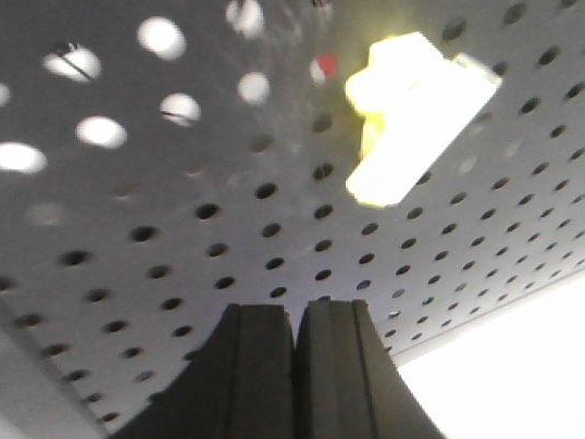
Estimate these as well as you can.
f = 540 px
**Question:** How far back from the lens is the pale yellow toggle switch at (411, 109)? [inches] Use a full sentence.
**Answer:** From the viewpoint of this photo, the pale yellow toggle switch at (411, 109) is 5.0 inches away.

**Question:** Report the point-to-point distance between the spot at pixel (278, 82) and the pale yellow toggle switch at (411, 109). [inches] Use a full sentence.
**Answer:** The direct distance between the spot at pixel (278, 82) and the pale yellow toggle switch at (411, 109) works out to 1.3 inches.

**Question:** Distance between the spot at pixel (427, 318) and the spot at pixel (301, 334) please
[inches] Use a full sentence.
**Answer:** The Euclidean distance from the spot at pixel (427, 318) to the spot at pixel (301, 334) measures 6.5 inches.

